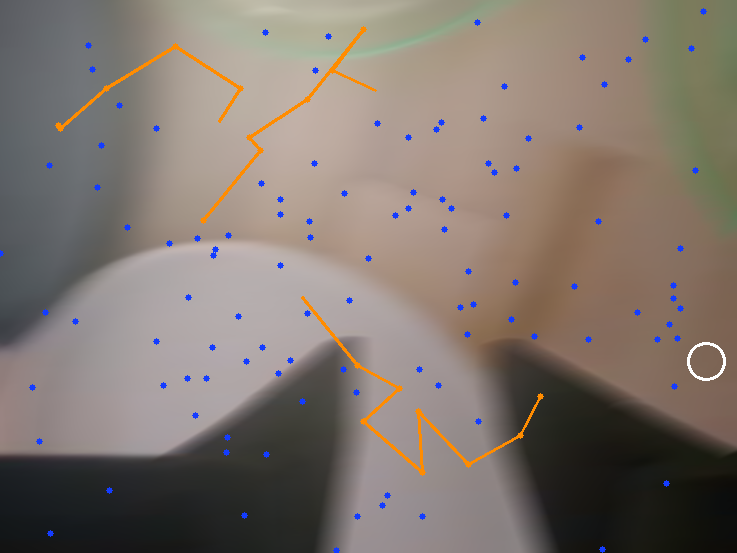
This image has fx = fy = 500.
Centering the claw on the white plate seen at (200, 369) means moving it 7 centimeters to the left and 3 centimeters down.
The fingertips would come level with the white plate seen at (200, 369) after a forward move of 5 centimeters.
